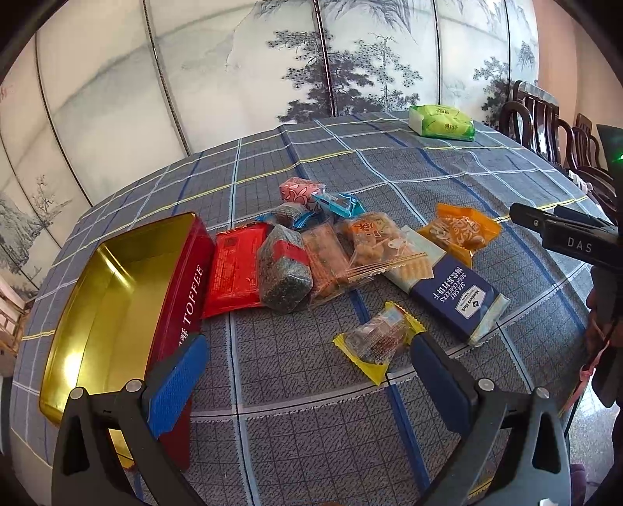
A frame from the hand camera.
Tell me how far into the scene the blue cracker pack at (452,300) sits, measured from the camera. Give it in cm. 15.3
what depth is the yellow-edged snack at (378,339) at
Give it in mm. 140
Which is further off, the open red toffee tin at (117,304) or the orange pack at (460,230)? open red toffee tin
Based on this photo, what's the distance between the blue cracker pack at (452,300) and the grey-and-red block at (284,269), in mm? 125
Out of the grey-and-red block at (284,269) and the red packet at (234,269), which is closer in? grey-and-red block
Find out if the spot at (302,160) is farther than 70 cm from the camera No.
